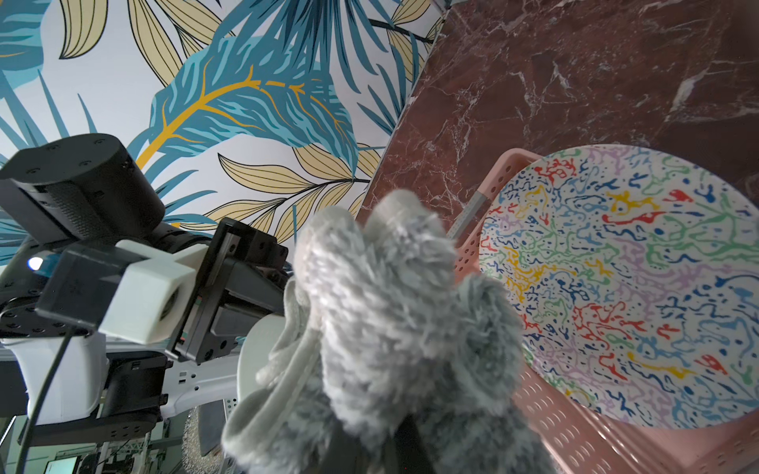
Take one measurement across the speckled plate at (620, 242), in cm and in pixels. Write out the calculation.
Real size ≈ 24.2 cm
Opposite edges: (619, 145), (619, 419)
Size in pixels = 419 - 145 = 274 px
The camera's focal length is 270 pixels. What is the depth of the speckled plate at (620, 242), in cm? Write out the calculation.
Depth = focal length × real size / size in pixels = 270 × 24.2 / 274 = 23.8 cm
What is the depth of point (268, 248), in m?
0.242
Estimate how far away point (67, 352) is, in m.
0.269
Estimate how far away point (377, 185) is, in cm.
67.8
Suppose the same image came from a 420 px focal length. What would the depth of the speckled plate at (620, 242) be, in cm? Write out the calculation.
Depth = focal length × real size / size in pixels = 420 × 24.2 / 274 = 37.1 cm
